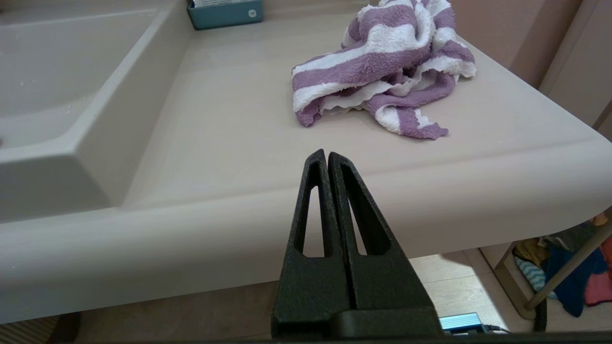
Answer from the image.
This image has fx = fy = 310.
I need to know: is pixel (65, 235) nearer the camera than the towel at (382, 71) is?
yes

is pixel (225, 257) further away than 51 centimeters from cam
no

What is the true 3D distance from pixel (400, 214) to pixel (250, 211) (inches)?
about 4.2 inches

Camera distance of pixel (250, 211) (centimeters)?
about 21.3 centimeters

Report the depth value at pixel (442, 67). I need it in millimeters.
about 288 millimeters

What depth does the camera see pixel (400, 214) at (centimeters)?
about 22.1 centimeters

